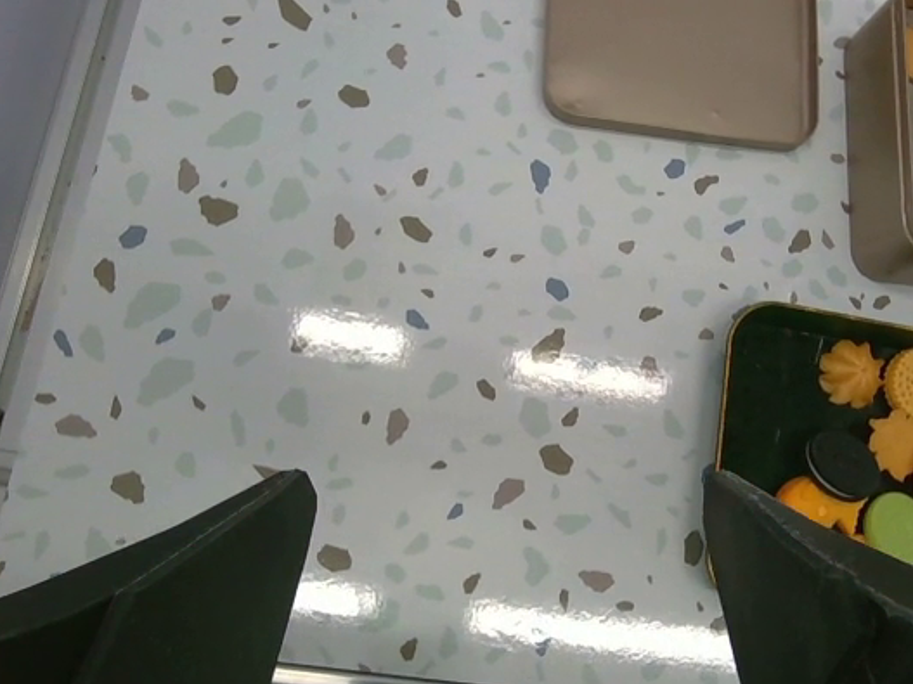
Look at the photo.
> Right or left? Which way must the gold tin near x=891, y=253 be moved for it to appear horizontally centred in the photo?
left
> Is the measured width of the dark round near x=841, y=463 above 3.5 cm?
yes
> Picture-wise, is the gold tin near x=891, y=253 up or down from the dark round?
up
> How should the dark tray near x=777, y=402 be displaced, using the camera's left/right, up/down and forward/back directions, so that it sits where the orange cookie near x=900, y=437 is?
right 7.4 cm / down 2.1 cm / back 0.8 cm
